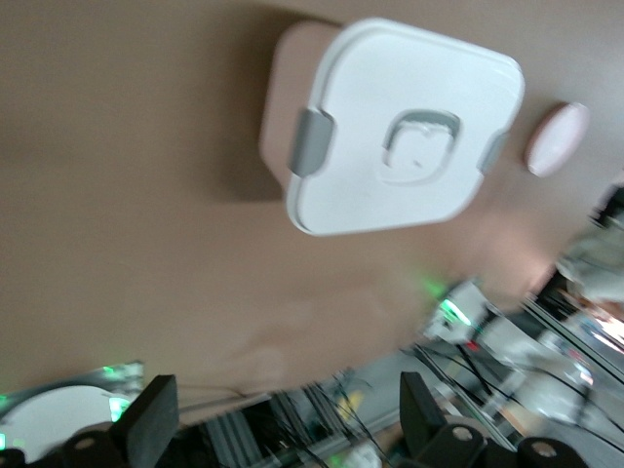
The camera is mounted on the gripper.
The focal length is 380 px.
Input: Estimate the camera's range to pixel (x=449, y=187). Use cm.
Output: 53.7
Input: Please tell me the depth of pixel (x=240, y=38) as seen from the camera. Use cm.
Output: 42.7
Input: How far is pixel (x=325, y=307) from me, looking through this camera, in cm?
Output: 83.7
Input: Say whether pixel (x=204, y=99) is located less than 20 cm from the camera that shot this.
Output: nope
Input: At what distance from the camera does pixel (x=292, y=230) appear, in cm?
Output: 64.7
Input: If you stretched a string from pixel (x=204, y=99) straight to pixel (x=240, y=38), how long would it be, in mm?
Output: 81
